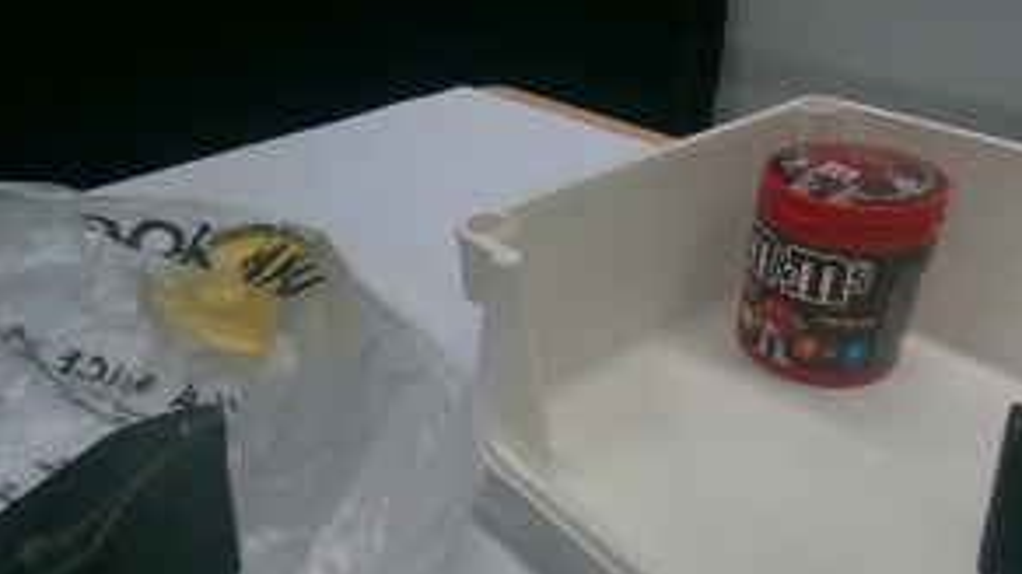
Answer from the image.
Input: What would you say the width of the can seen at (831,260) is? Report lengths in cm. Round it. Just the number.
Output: 6
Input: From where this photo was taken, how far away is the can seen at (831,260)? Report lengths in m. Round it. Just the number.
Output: 0.26
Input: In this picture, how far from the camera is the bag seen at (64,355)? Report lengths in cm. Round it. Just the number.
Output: 32
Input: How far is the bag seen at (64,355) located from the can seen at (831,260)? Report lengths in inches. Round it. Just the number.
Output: 12
